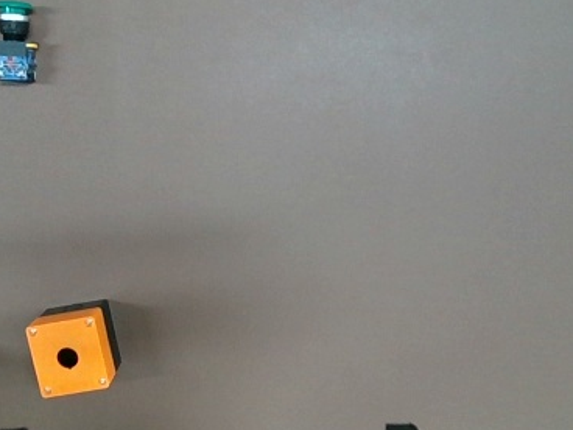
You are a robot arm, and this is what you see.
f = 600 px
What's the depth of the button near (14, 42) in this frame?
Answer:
23.1 inches
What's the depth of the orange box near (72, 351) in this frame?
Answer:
24.2 inches
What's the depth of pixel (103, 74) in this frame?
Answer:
24.4 inches
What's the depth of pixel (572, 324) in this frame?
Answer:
27.3 inches
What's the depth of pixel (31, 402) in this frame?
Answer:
26.5 inches
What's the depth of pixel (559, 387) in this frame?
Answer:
27.8 inches
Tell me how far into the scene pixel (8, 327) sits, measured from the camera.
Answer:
25.9 inches
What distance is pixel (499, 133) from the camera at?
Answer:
25.8 inches
